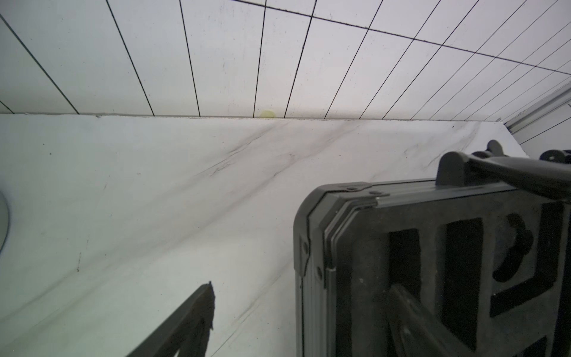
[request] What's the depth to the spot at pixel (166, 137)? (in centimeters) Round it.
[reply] 25 centimeters
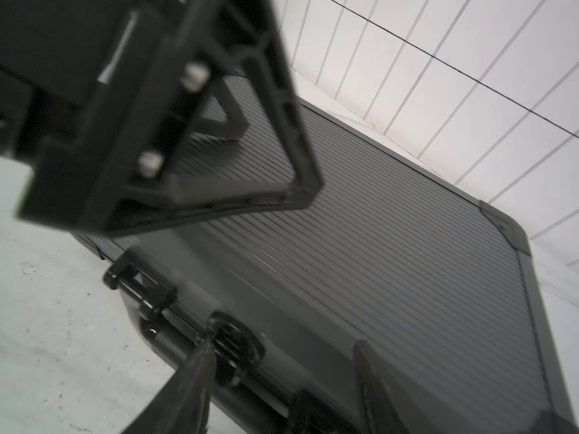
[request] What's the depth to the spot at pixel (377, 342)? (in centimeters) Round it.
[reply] 11 centimeters
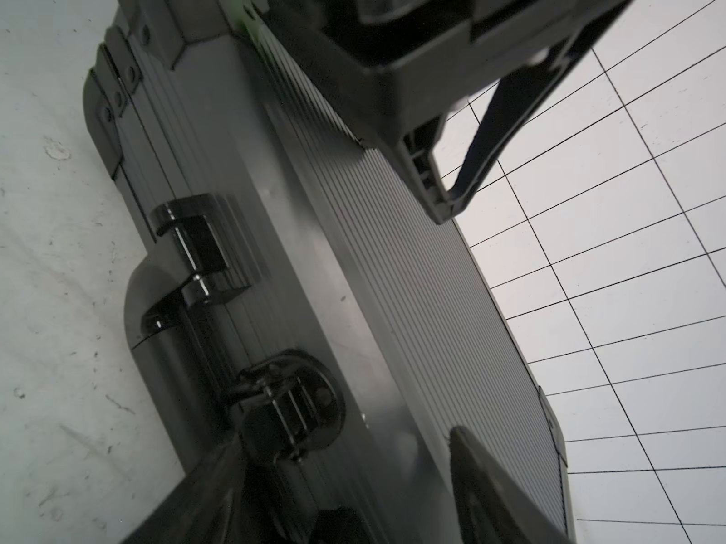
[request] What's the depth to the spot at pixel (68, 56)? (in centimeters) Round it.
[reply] 16 centimeters
